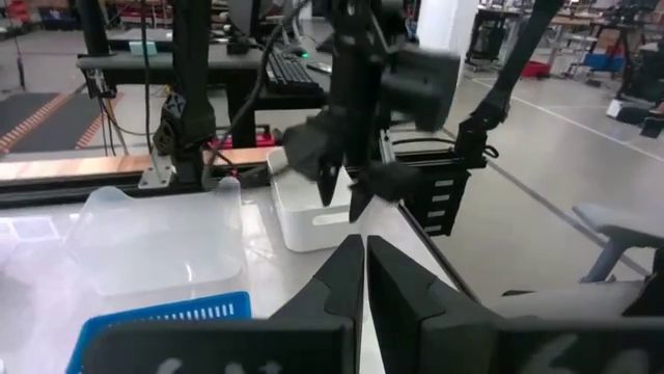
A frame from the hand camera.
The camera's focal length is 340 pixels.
[INFO] offset from gripper axis to the blue basket at column 222, row 306: left 0.129m and down 0.178m
[INFO] end effector to the blue basket at column 222, row 306 axial: 0.191m
